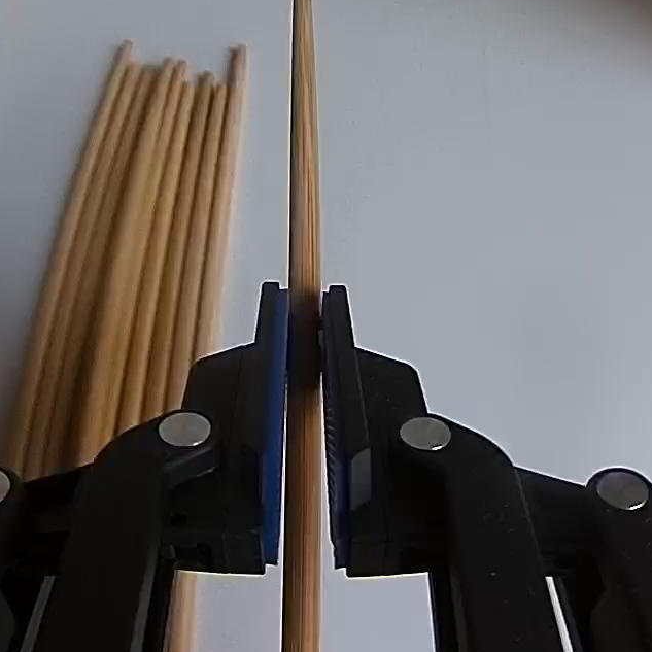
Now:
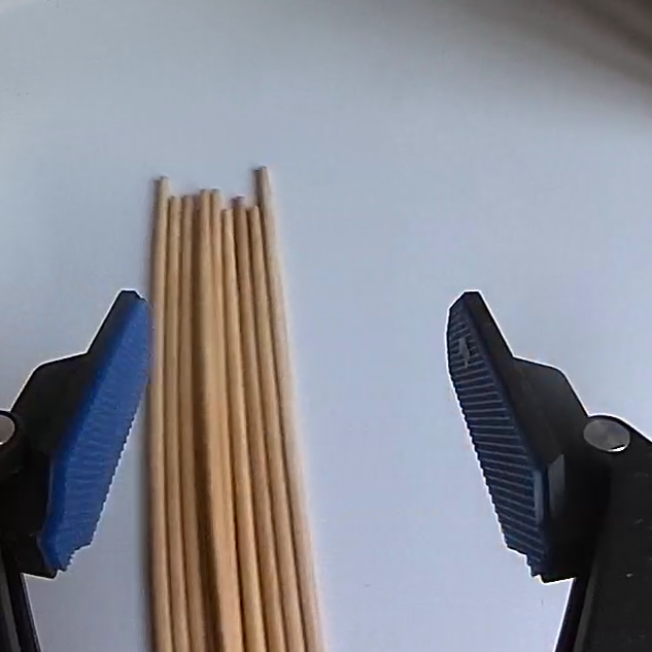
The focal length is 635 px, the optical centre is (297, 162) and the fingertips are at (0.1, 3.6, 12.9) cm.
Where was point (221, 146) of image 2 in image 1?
[206, 20]
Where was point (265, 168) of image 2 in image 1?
[244, 48]
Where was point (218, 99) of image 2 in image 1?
out of view
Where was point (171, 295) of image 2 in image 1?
[101, 170]
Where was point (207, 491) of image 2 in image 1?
[86, 405]
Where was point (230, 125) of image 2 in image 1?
[222, 1]
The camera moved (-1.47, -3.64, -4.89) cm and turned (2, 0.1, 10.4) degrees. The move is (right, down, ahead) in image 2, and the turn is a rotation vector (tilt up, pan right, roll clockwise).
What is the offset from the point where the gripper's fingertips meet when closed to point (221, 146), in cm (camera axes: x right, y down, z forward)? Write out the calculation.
In image 1: (206, 20)
Lens distortion: small
Without the rotation = (206, 20) rotated by (-2, -0.1, -10.4) degrees = (183, 62)
Parallax in y = 62 - 146 = -84 px
Pixels from centre = 62 - 162 = -100 px
Depth = (focal length * move down - pixels from centre * move ahead) / parallax = (635 * (-3.64) - (-100) * (-4.89)) / (-84) = (-2311.4 - 489) / (-84) = -2800.4 / (-84) = 33.3 cm
Right of the camera = (x - centre x) * depth / focal length = (221 - 297) * 33.3 / 635 = -4.0 cm
Down from the camera = (y - centre y) * depth / focal length = (146 - 162) * 33.3 / 635 = -0.8 cm
From the fingertips = (right, down, depth) - fingertips = (-4.0, -0.8, 33.3) - (0.1, 3.6, 12.9) = (-4.1, -4.4, 20.4) cm
Would the fingertips close on that exact spot? no
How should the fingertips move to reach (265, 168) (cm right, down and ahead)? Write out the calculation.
In image 1: (244, 48)
Lens distortion: small
Without the rotation = (244, 48) rotated by (-2, -0.1, -10.4) degrees = (226, 82)
Parallax in y = 82 - 168 = -86 px
Pixels from centre = 82 - 162 = -80 px
Depth = (focal length * move down - pixels from centre * move ahead) / parallax = (635 * (-3.64) - (-80) * (-4.89)) / (-86) = (-2311.4 - 391.2) / (-86) = -2702.6 / (-86) = 31.4 cm
Right of the camera = (x - centre x) * depth / focal length = (265 - 297) * 31.4 / 635 = -1.6 cm
Down from the camera = (y - centre y) * depth / focal length = (168 - 162) * 31.4 / 635 = 0.3 cm
From the fingertips = (right, down, depth) - fingertips = (-1.6, 0.3, 31.4) - (0.1, 3.6, 12.9) = (-1.7, -3.3, 18.5) cm
Would the fingertips close on that exact spot? no
